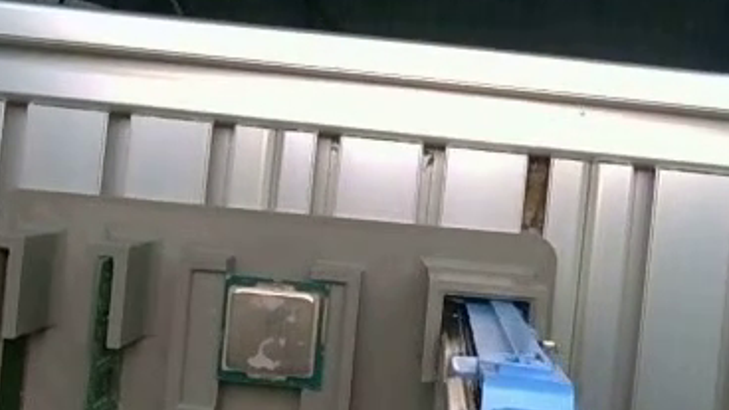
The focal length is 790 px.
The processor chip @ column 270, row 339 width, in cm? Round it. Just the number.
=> 3
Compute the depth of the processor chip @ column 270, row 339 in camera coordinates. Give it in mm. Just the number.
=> 274
